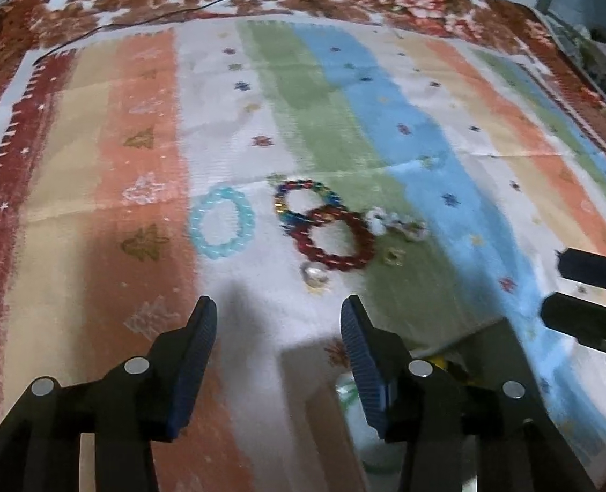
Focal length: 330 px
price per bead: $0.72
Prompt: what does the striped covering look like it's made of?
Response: it looks like woven fabric.

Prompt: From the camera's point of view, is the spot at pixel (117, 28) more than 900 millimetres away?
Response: No.

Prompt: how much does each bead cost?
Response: each bead costs $0.72.

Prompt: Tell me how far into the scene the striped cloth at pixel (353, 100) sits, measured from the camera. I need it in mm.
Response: It's about 423 millimetres away.

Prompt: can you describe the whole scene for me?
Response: a few beaded bracelets and some small shiny pieces are lying on a colorful striped cloth with little star and tree patterns. an open box sits near the bottom, and dark gripper fingers reach in from the bottom edge. a reddish floral fabric shows along the top.

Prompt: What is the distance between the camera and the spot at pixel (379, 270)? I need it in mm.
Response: 286 millimetres or so.

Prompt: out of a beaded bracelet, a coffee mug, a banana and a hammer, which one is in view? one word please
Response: bracelet

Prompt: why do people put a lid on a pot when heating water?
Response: it traps the heat so the water boils faster.

